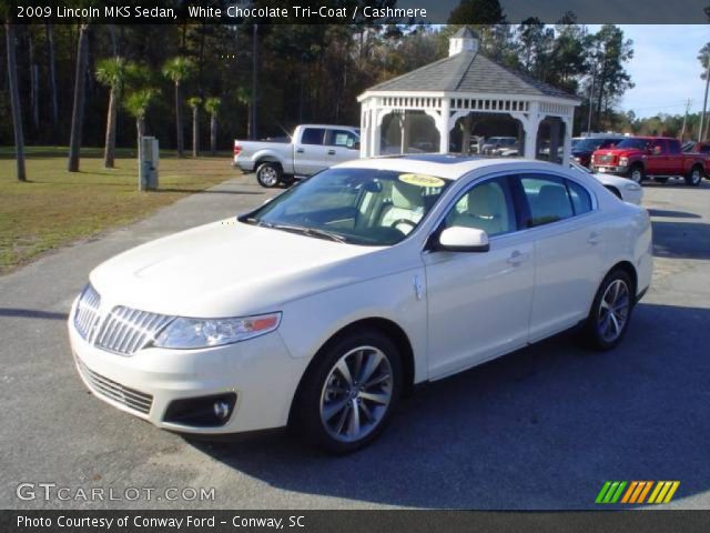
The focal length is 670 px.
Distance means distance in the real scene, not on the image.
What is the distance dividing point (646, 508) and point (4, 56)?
6158 cm

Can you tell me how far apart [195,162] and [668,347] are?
33.5 m

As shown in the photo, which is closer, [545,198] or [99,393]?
[99,393]

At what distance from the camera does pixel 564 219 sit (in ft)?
17.4

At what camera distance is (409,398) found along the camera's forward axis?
14.9 feet

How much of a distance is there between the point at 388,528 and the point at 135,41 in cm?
5829

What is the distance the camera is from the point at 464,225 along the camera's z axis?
457 centimetres

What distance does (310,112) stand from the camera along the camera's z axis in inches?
2594

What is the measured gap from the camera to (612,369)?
5.45 meters

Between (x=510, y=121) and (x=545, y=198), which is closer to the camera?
(x=545, y=198)

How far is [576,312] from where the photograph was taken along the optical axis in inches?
213

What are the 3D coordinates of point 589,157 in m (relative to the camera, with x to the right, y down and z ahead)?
(10.65, -4.96, 30.58)

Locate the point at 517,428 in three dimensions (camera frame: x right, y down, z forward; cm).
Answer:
(104, 103, 431)

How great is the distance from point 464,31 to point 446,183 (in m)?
11.1

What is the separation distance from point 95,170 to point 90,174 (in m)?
2.44

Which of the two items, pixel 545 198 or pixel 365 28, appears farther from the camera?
pixel 365 28

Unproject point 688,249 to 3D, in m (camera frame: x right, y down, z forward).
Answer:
(5.74, -0.30, 11.60)

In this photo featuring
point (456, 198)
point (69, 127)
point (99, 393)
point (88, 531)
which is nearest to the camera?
point (88, 531)

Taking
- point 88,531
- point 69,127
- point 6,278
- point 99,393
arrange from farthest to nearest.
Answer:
point 69,127 → point 6,278 → point 99,393 → point 88,531

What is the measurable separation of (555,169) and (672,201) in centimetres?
1682

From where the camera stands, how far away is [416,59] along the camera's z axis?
6644 cm

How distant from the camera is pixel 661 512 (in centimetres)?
341

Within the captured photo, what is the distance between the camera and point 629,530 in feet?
10.7
